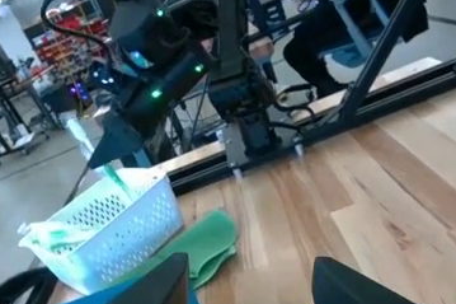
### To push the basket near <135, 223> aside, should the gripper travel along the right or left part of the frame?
left

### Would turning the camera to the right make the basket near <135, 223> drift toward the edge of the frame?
yes

